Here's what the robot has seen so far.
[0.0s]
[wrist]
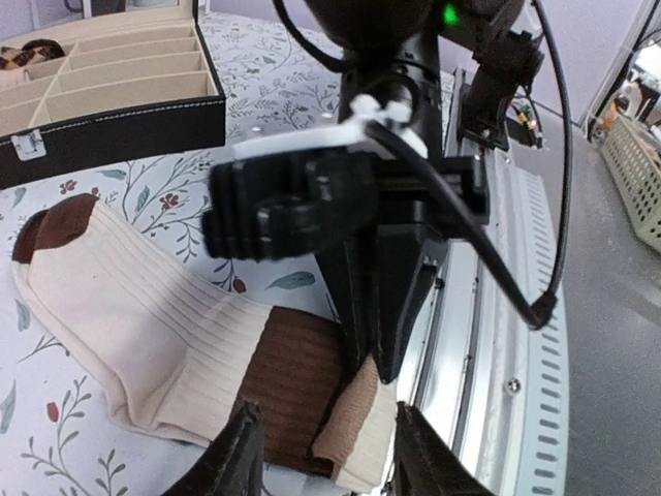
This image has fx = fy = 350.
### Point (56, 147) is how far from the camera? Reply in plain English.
Close to 216 millimeters.

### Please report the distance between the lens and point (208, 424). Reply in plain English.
It's 142 millimeters away.

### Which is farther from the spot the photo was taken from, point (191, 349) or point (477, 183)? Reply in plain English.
point (191, 349)

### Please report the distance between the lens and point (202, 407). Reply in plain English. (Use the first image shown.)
146 millimeters or so.

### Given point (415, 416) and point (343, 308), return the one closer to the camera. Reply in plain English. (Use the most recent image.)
Point (415, 416).

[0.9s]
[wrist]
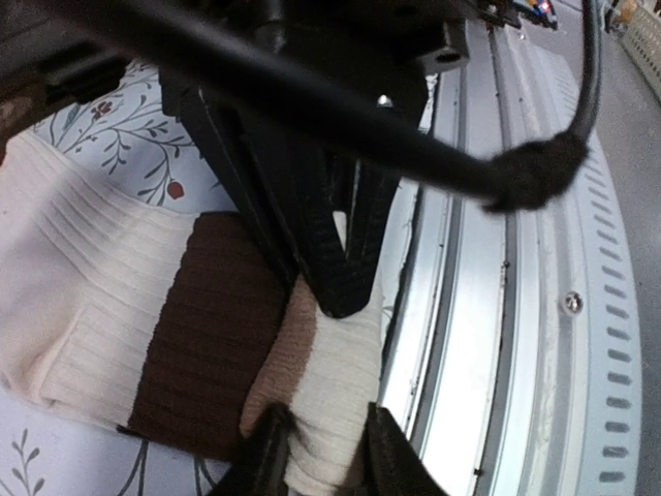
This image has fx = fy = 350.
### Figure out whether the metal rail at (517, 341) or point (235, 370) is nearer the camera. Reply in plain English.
Point (235, 370) is nearer.

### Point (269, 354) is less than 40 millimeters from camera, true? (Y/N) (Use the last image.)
N

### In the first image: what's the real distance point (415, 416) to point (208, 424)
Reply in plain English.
roughly 106 millimeters

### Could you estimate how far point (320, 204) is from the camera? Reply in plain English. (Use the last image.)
I'd estimate 87 millimeters.

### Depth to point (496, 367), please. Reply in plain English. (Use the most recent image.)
I'd estimate 115 millimeters.

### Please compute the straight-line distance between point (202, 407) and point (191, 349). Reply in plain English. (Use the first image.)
Straight line: 30 millimeters.

